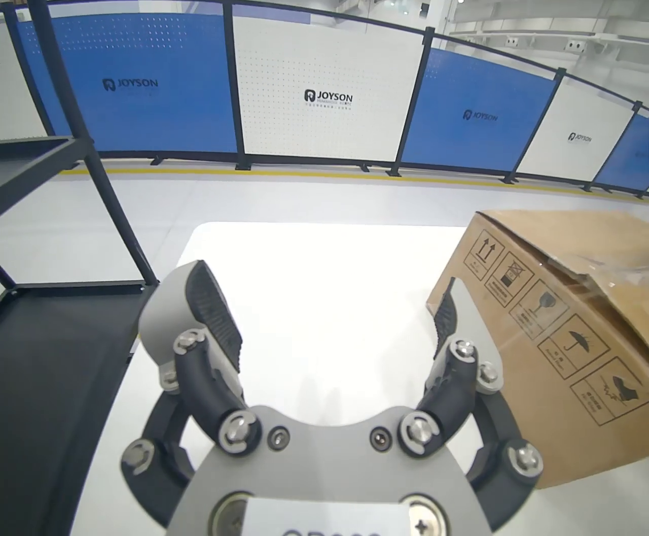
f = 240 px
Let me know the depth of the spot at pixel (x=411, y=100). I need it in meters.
roughly 2.037 meters

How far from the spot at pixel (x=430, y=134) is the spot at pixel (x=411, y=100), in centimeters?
roughly 37.7 centimeters

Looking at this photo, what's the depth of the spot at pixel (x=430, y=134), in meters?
roughly 2.263 meters

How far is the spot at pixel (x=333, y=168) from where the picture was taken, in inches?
roughly 93.9 inches

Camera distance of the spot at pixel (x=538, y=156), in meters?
roughly 2.552 meters

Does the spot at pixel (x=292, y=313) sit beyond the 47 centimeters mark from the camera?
no

